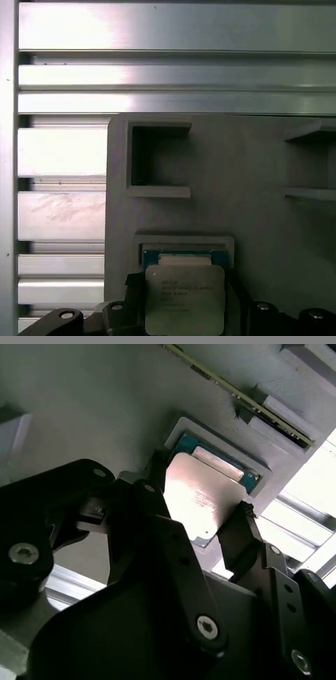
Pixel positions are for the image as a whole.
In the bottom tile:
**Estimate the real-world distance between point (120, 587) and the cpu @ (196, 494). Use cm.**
Roughly 8.0 cm

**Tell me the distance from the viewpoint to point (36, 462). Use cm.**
Roughly 16.1 cm

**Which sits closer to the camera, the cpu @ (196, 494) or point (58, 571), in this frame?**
The cpu @ (196, 494)

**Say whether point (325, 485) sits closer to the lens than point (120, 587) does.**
No

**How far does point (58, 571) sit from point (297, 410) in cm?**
Roughly 19.2 cm

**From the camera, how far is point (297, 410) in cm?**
Roughly 13.9 cm

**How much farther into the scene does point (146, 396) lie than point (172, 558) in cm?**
Roughly 6.3 cm

